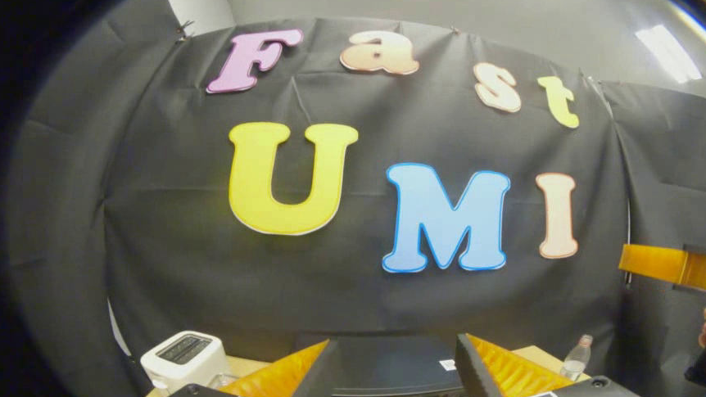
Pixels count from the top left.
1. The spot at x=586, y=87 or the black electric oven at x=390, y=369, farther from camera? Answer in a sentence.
That's the spot at x=586, y=87.
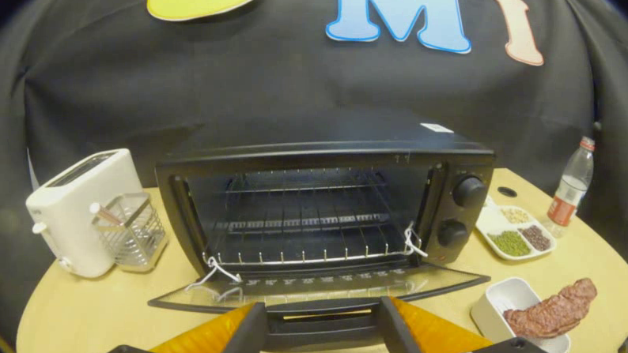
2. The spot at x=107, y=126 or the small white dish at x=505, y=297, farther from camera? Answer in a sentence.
That's the spot at x=107, y=126.
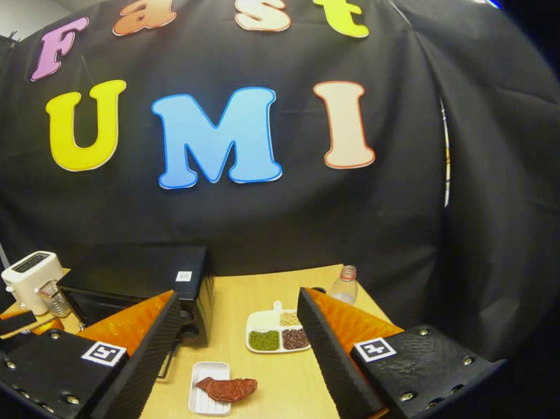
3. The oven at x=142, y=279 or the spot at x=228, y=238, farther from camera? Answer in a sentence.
That's the spot at x=228, y=238.
